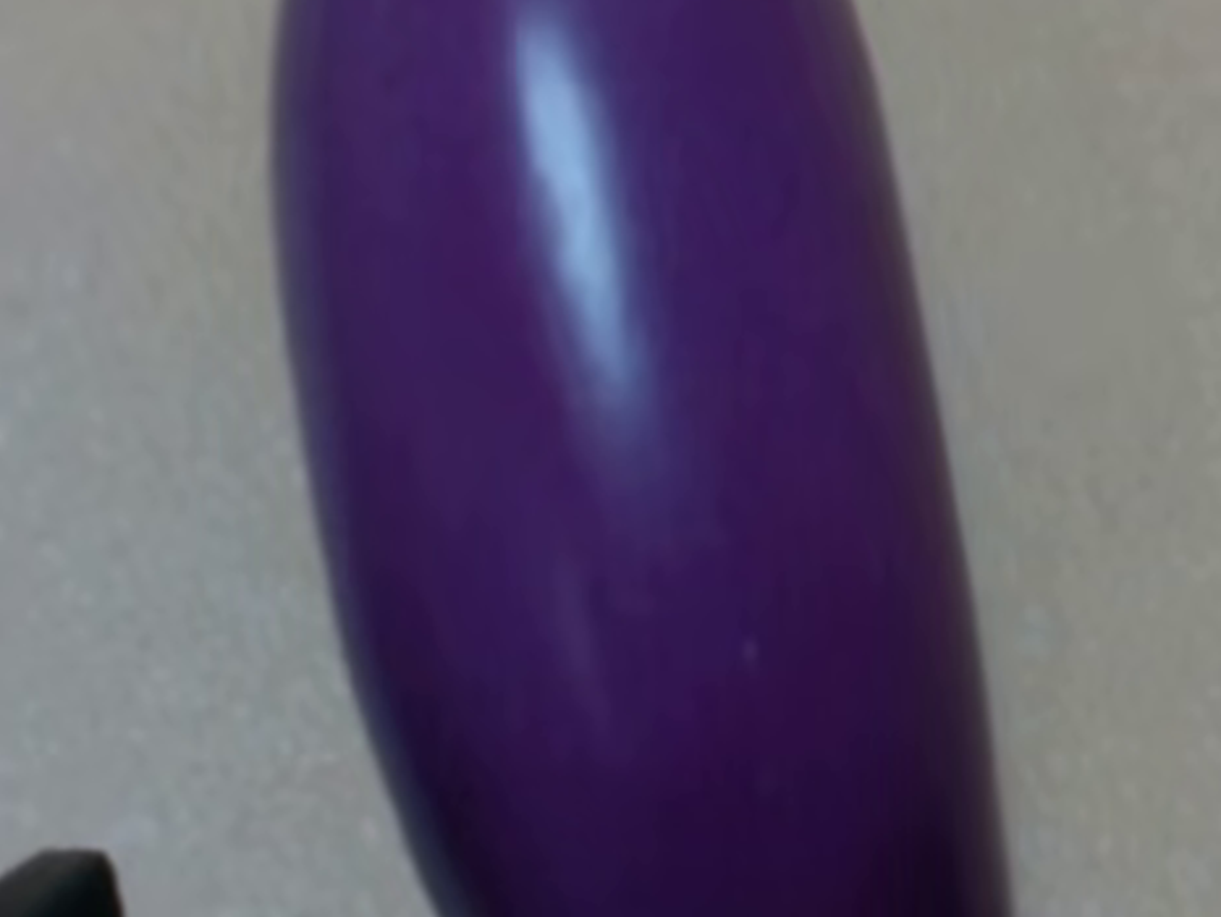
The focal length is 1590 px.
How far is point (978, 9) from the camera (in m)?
0.150
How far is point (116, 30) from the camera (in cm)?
15.3
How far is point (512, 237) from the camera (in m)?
0.106
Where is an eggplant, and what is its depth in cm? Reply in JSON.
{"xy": [598, 297], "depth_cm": 10.5}
